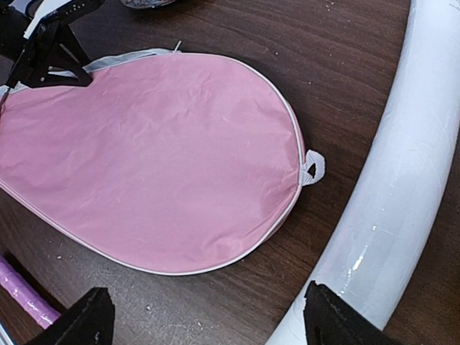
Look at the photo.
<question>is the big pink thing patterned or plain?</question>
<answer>it's plain pink with no printed pattern on it.</answer>
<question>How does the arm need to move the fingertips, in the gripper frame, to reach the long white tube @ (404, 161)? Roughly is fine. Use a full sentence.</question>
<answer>The displacement from the fingertips to the long white tube @ (404, 161) in the end-effector frame is 13cm right, 2cm up and 8cm forward.</answer>
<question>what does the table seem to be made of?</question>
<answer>it looks like it's made of dark wood.</answer>
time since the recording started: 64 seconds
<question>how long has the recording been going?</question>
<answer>it's been going for 64 seconds.</answer>
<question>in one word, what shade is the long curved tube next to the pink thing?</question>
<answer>white</answer>
